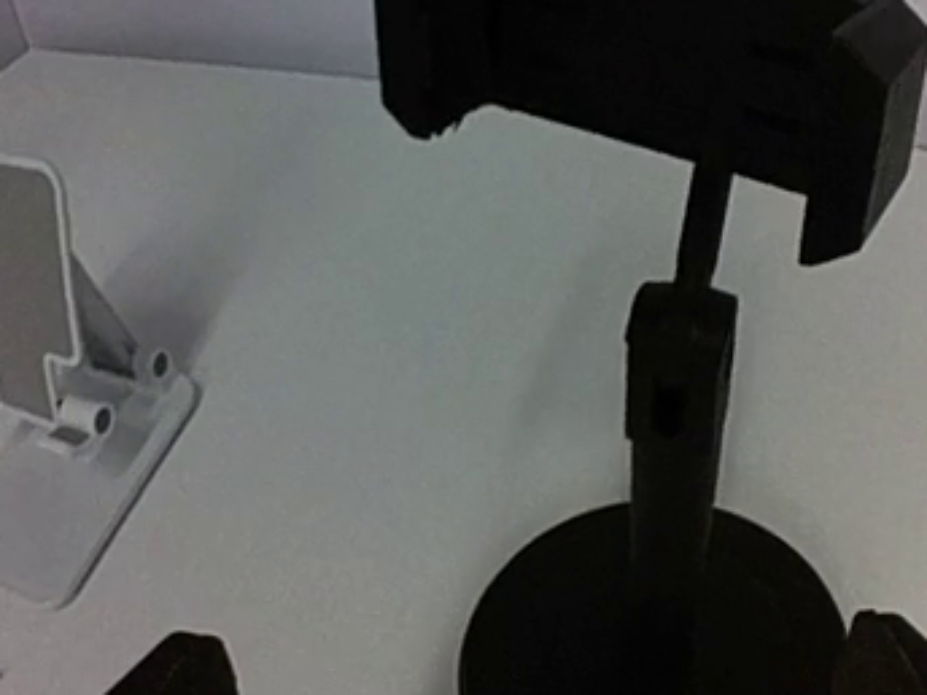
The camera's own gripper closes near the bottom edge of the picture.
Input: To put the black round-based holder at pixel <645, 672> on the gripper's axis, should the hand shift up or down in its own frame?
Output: down
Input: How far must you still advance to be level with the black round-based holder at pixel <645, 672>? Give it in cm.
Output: approximately 8.9 centimetres
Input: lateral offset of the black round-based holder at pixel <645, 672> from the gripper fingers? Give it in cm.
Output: right: 3.2 centimetres
